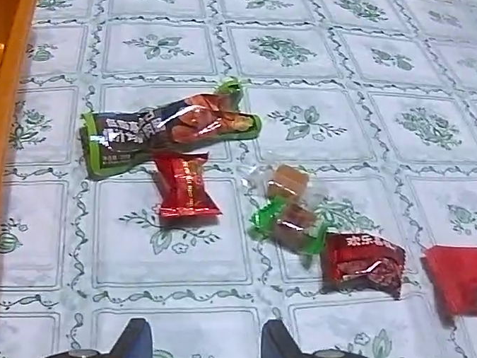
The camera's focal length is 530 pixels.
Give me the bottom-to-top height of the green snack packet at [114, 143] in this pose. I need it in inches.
roughly 1.0 inches
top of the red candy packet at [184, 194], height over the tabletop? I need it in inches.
roughly 0.7 inches
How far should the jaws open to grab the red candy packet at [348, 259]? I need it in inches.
roughly 1.1 inches
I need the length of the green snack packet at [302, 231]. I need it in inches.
roughly 1.6 inches
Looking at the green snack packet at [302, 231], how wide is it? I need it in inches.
roughly 1.0 inches
